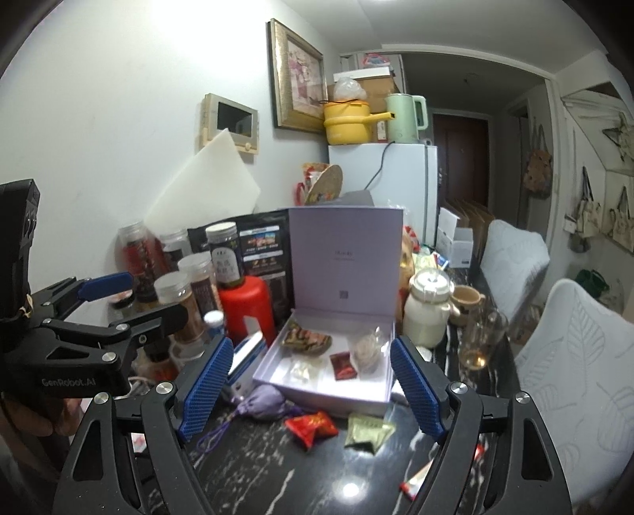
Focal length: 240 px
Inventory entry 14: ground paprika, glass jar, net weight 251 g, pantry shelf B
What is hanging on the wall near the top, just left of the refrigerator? A framed picture
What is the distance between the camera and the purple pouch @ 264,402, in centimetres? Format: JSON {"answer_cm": 33}
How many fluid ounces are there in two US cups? 16 fluid ounces
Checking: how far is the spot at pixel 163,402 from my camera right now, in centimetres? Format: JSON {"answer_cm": 6}
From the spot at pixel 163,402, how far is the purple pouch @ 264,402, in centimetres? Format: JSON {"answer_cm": 31}
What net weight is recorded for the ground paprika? The recorded net weight is 251 g.
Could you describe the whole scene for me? A cluttered dark, marble-patterned table stands against a white wall, holding an open box, wrapped snacks, jars and a glass. Behind it are light patterned chairs, a refrigerator with kitchen items piled on top, and a hallway leading to a dark door. Black gripper arms with blue pads reach in from the bottom and left.
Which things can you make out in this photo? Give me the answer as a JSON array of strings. ["open box", "wrapped snacks", "spice jars", "red container", "white lidded jar", "glass with liquid", "refrigerator", "yellow pot", "framed picture", "chairs", "hanging bags", "door", "gripper jaws"]
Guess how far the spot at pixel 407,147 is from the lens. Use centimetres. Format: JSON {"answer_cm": 90}
